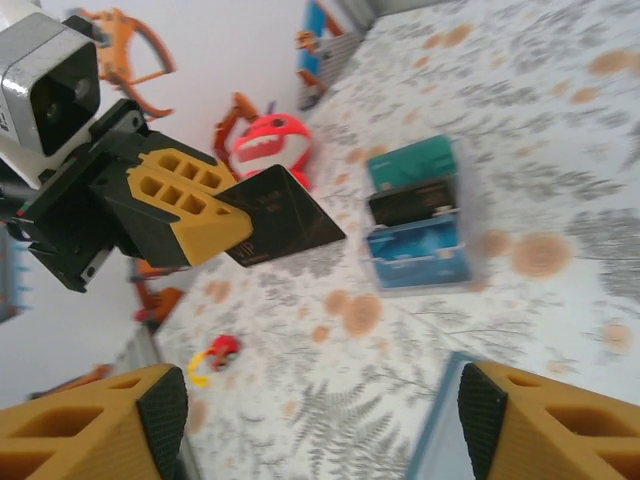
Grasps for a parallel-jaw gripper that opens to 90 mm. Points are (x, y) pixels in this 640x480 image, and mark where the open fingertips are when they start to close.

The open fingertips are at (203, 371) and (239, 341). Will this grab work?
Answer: Yes

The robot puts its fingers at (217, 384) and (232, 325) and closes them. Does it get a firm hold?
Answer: Yes

